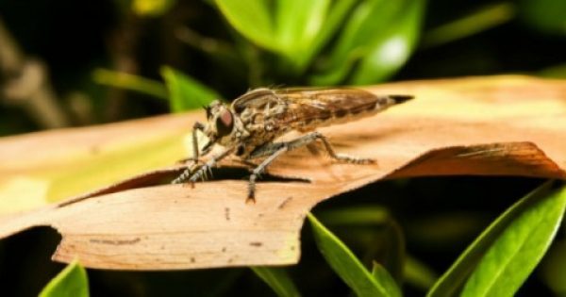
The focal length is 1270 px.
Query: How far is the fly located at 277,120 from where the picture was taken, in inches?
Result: 4.8in
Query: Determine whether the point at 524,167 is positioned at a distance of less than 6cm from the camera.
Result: No
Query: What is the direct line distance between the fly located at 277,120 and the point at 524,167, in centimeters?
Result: 2.7cm
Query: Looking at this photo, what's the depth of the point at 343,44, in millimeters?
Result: 138mm
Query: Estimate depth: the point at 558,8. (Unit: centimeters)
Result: 14.8cm
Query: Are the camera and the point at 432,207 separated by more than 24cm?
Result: No
